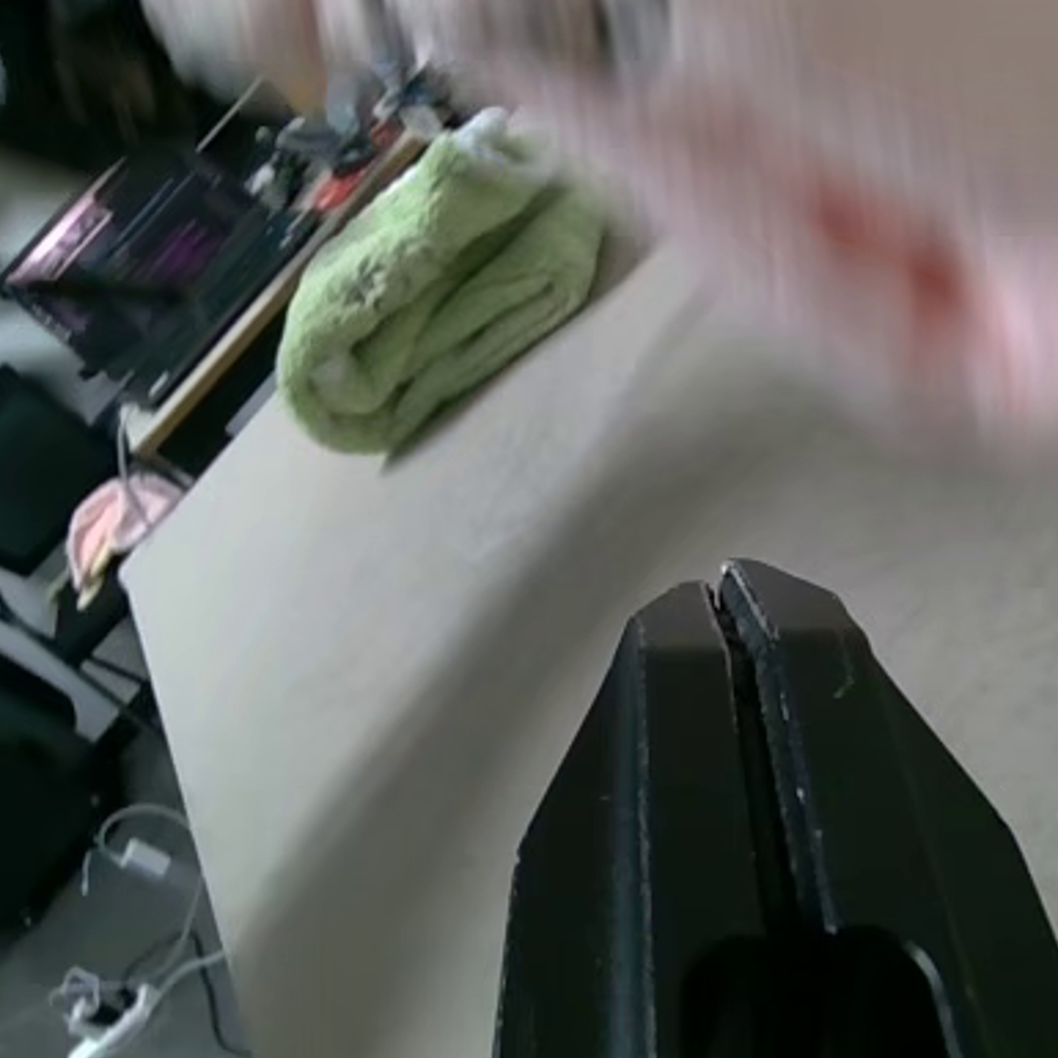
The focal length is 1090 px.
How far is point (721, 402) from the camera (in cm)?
30.2
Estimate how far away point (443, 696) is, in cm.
30.8
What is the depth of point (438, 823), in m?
0.272
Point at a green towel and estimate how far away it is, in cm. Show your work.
Position in the image: (465, 262)
Opposite edges: (300, 424), (547, 185)
Size in pixels = sqrt((547 - 300)^2 + (424 - 185)^2) = 344 px
Real size: about 13.9 cm
Distance = focal length * real size / size in pixels = 1090 * 13.9 / 344 = 44.0 cm
